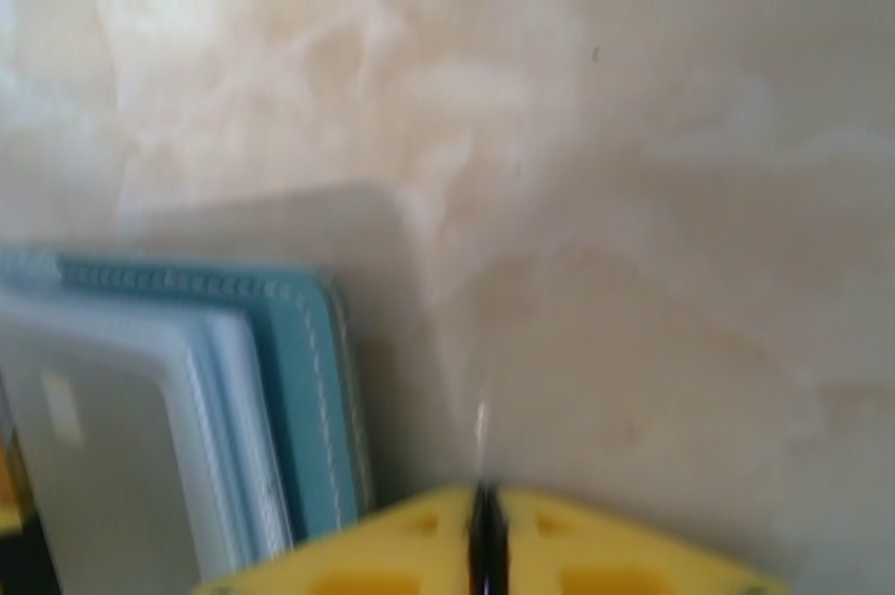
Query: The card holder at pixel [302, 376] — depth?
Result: 10 cm
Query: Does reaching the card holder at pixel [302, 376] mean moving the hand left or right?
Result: left
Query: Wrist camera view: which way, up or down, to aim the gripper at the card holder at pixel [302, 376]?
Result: up
